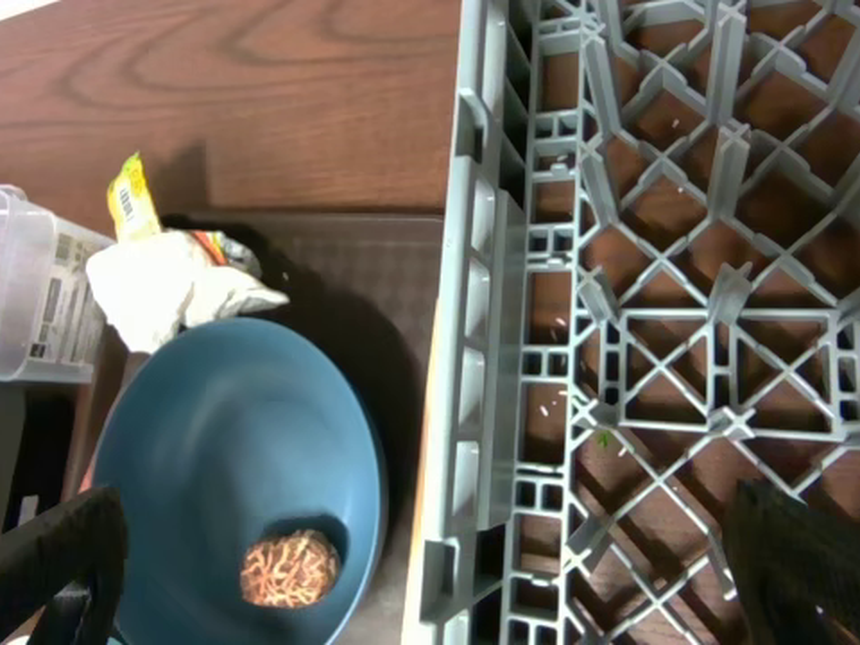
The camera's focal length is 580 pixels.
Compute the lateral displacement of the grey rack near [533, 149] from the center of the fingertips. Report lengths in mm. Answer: right 56 mm
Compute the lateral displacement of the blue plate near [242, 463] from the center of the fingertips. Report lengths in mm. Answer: left 122 mm
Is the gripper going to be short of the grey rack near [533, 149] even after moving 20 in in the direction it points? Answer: no
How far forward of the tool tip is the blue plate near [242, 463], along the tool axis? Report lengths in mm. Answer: 230 mm
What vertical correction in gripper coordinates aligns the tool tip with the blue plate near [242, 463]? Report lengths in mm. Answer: down 169 mm
